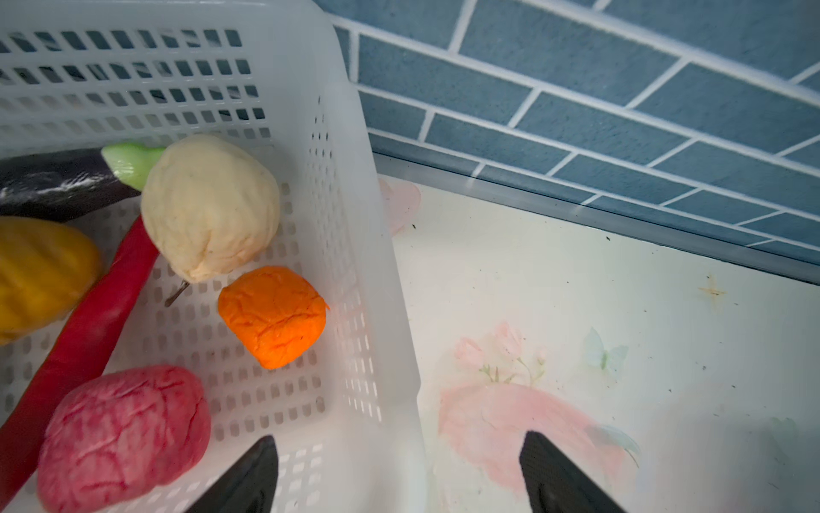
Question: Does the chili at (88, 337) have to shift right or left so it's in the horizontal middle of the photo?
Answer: right

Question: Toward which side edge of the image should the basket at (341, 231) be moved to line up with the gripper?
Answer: right

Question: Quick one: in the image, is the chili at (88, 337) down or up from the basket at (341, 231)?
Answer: down

